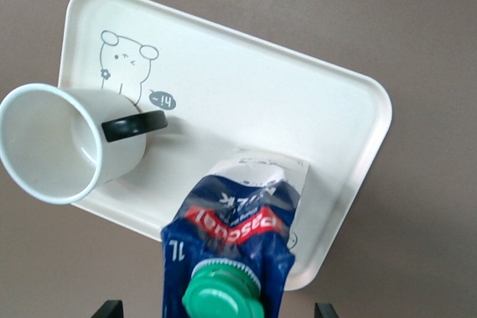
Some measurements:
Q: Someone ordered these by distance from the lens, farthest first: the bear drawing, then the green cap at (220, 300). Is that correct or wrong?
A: correct
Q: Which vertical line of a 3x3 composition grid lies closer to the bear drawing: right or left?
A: left
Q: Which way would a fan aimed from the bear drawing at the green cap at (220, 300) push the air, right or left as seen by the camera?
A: right
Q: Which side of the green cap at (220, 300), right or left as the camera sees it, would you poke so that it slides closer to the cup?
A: right
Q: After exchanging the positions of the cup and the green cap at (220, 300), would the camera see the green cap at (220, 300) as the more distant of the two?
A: yes
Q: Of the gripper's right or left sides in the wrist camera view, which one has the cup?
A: left
